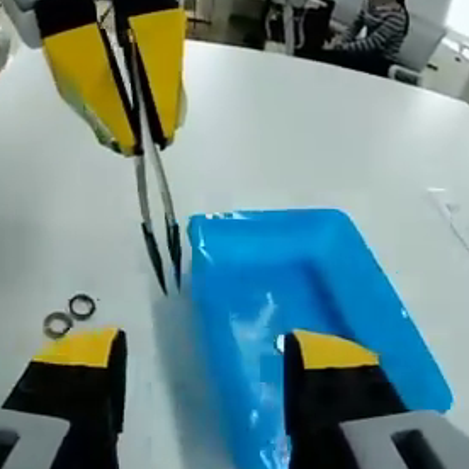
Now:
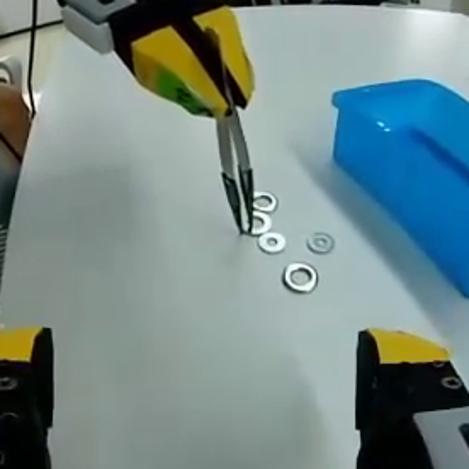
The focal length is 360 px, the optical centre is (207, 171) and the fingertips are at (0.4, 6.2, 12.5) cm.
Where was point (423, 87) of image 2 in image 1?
[330, 218]
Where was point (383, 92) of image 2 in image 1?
[271, 221]
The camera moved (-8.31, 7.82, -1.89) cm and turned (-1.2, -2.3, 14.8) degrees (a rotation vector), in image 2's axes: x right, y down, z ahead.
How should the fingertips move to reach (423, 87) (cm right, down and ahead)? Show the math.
Same point in image 1: (330, 218)
Lens distortion: too large to triangulate
Depth by eye ~ 26.8 cm
Right of the camera ~ 18.9 cm
Down from the camera ~ -7.3 cm
Offset = (right, down, depth) - fingertips = (18.9, -7.3, 26.8) - (0.4, 6.2, 12.5) = (18.5, -13.5, 14.3) cm
Between the fingers? no
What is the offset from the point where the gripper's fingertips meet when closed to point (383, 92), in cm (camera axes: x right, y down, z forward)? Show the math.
Same point in image 1: (271, 221)
Lens distortion: too large to triangulate
Depth by eye ~ 25.5 cm
Right of the camera ~ 13.8 cm
Down from the camera ~ -6.2 cm
Offset = (right, down, depth) - fingertips = (13.8, -6.2, 25.5) - (0.4, 6.2, 12.5) = (13.4, -12.4, 13.0) cm
Between the fingers? no
